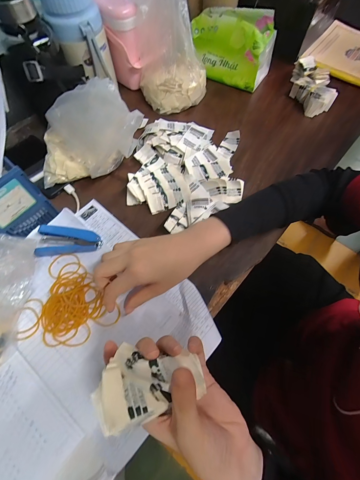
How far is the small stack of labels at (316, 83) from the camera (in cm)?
54.9
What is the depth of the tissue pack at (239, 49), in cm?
53.9
